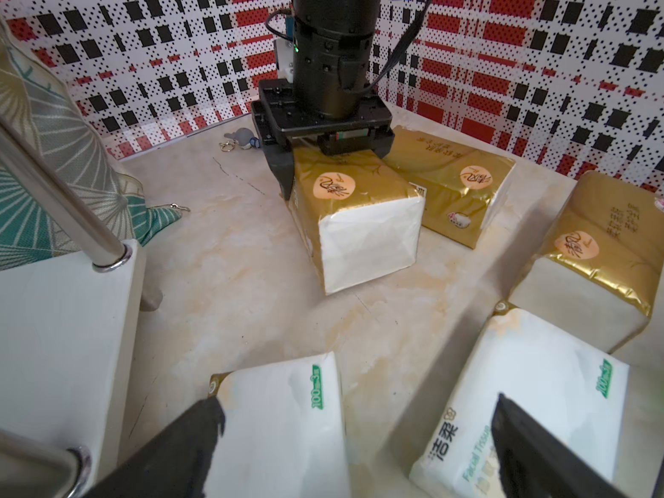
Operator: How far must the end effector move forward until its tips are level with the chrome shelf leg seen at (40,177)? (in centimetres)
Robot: 12.5
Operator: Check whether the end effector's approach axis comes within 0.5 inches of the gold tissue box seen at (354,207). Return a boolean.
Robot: False
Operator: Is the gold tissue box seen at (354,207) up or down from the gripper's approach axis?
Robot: up
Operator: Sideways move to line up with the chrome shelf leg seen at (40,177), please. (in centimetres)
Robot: 20.3 to the left
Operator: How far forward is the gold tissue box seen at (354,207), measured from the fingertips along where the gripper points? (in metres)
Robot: 0.116
